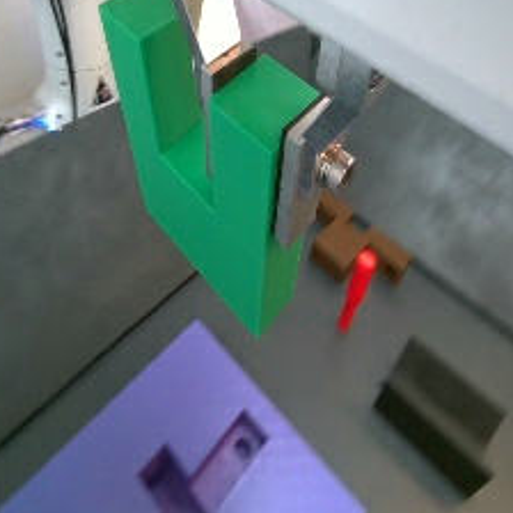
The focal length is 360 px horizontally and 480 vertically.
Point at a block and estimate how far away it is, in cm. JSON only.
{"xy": [447, 406], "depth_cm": 44.0}
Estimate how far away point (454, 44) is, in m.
0.06
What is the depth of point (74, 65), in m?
0.53
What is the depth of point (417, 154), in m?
0.60
